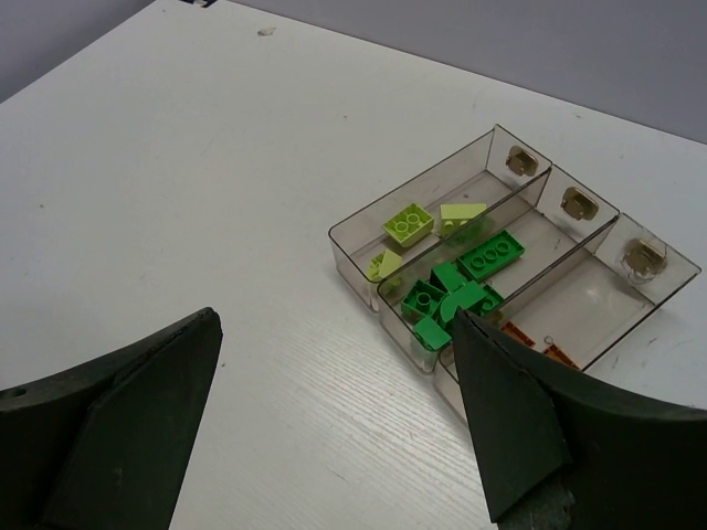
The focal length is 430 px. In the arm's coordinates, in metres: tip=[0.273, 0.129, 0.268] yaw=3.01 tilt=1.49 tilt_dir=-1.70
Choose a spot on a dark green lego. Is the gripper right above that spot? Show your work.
Dark green lego: at (487, 258)
Spot straight below the gripper: (369, 464)
Gap right in the picture ~ 0.123 m
Gap up in the picture ~ 0.188 m
Picture right, in the arm's axes = (cos(yaw), sin(yaw)) = (cos(3.01), sin(3.01)) = (-0.991, 0.131)
Picture up, in the arm's axes = (-sin(yaw), cos(yaw)) = (-0.131, -0.991)
Move = gap right * picture right + gap up * picture up = 0.123 * (-0.991, 0.131) + 0.188 * (-0.131, -0.991) = (-0.147, -0.170) m
Goal = tip + move = (0.273, 0.129) + (-0.147, -0.170) = (0.126, -0.041) m
Distance to move = sqrt((-0.147)**2 + (-0.170)**2) = 0.225 m
Lined up (within 0.02 m)? 0.225 >= 0.02, so no
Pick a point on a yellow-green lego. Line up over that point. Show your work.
Yellow-green lego: at (411, 225)
Spot straight below the gripper: (369, 464)
Gap right in the picture ~ 0.049 m
Gap up in the picture ~ 0.229 m
Picture right, in the arm's axes = (cos(yaw), sin(yaw)) = (cos(3.01), sin(3.01)) = (-0.991, 0.131)
Picture up, in the arm's axes = (-sin(yaw), cos(yaw)) = (-0.131, -0.991)
Move = gap right * picture right + gap up * picture up = 0.049 * (-0.991, 0.131) + 0.229 * (-0.131, -0.991) = (-0.079, -0.221) m
Goal = tip + move = (0.273, 0.129) + (-0.079, -0.221) = (0.194, -0.092) m
Distance to move = sqrt((-0.079)**2 + (-0.221)**2) = 0.235 m
Lined up to begin with (within 0.02 m)? 0.235 >= 0.02, so no
